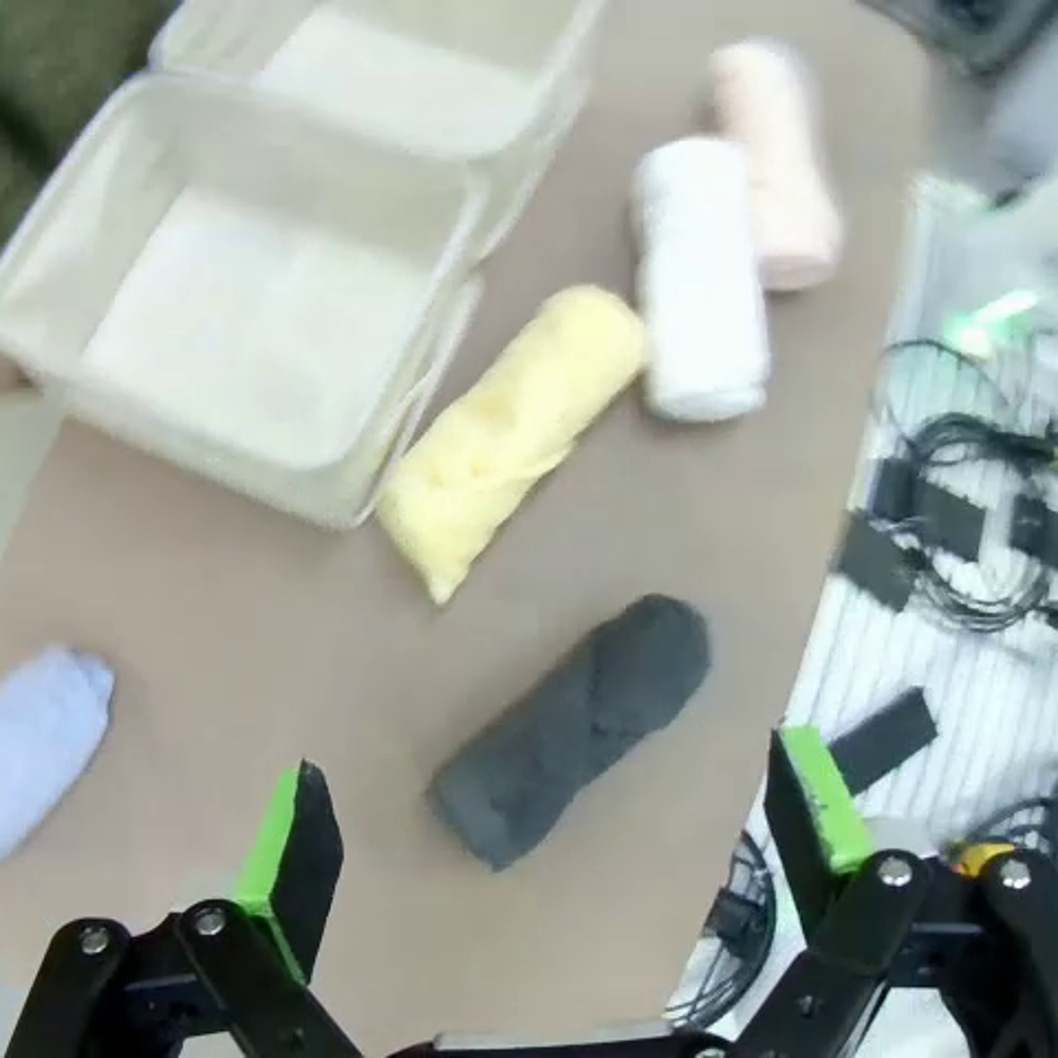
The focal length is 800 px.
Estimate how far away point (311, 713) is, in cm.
54.3
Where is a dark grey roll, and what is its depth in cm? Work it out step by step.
Location: (622, 684)
Opposite edges: (459, 834), (696, 613)
Size in the image = √((696 − 459)² + (834 − 613)²) = 324 px
Actual size ≈ 20.3 cm
Depth = focal length × actual size ÷ size in the image = 800 × 20.3 ÷ 324 = 50.1 cm
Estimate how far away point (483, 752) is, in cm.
47.7
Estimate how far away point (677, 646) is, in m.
0.487
